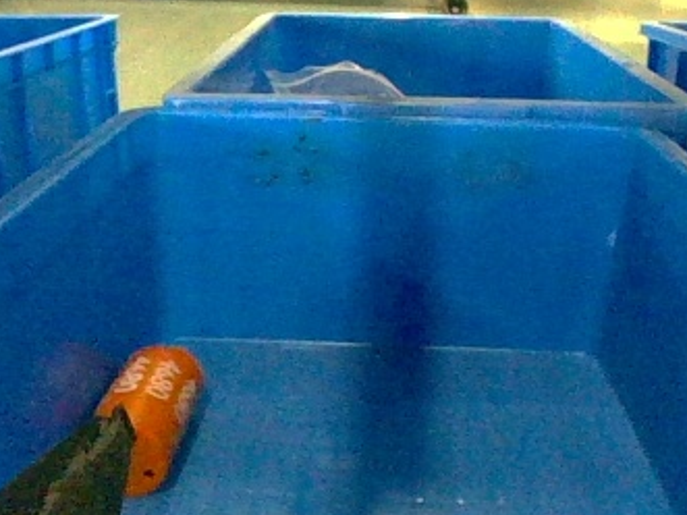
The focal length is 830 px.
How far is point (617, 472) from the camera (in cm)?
44.0
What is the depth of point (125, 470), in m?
0.11
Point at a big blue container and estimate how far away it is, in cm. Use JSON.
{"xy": [534, 389], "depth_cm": 51.2}
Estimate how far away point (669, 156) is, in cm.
45.2
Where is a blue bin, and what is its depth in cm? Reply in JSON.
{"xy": [567, 77], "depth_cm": 85.7}
